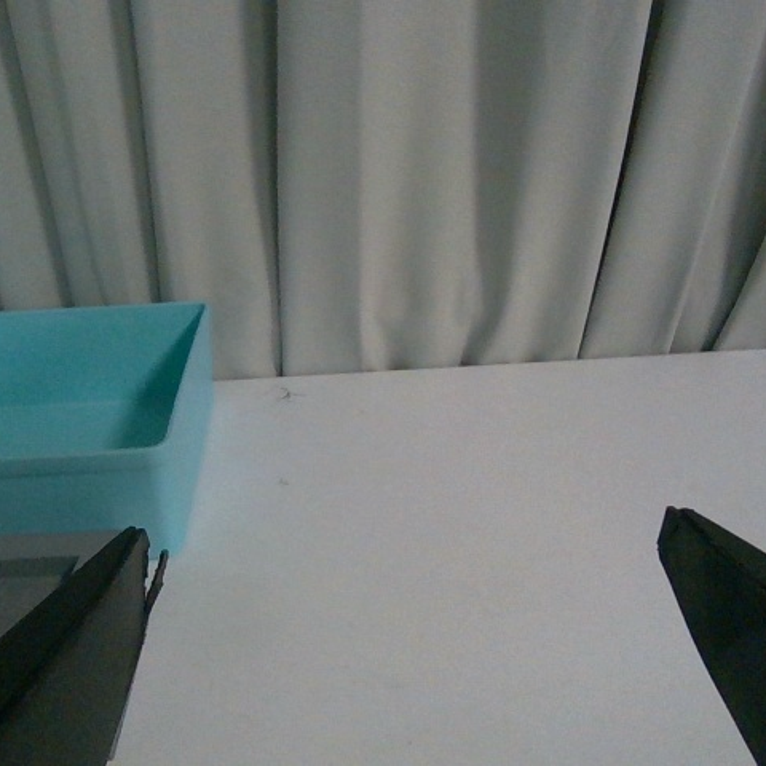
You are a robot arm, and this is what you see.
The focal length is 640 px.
How should the jaws travel relative to themselves to get to the square-recess gray cube at pixel (2, 575)? Round it.

left by 19 centimetres; down by 20 centimetres; forward by 18 centimetres

